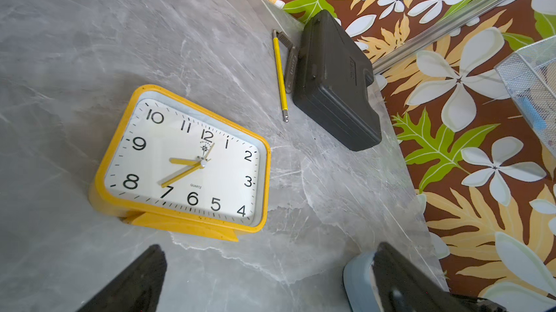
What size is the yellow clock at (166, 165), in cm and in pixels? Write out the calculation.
Real size ~ 14.5 cm
Opposite edges: (111, 140), (267, 212)
Apparent size = sqrt((267 - 111)**2 + (212 - 140)**2) = 172 px
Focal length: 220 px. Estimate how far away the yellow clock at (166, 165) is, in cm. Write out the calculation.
Depth = focal length * real size / apparent size = 220 * 14.5 / 172 = 18.5 cm
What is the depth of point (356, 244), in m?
0.367
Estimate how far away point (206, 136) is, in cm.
22.2
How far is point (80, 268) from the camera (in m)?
0.155
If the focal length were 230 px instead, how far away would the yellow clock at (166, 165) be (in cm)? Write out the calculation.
Depth = focal length * real size / apparent size = 230 * 14.5 / 172 = 19.4 cm
